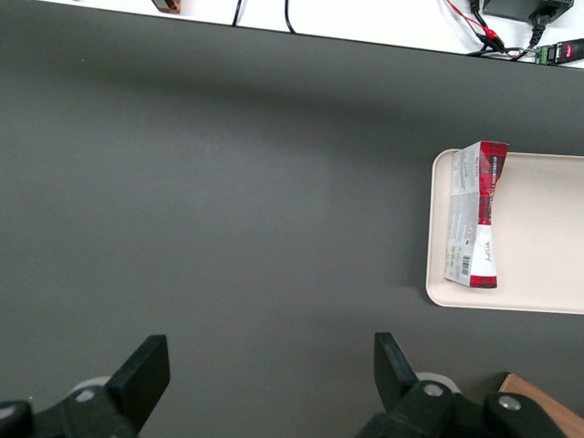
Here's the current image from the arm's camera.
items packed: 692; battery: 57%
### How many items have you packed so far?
I have packed 692 items so far.

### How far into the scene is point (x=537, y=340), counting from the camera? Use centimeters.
60.3 cm.

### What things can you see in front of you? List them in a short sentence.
I can see a red and white package on a pale tray, a grey surface, black gripper parts, some cables and a piece of wood.

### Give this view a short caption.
Packaged item on a pale tray

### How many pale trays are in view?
Just one

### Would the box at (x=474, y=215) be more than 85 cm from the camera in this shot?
No.

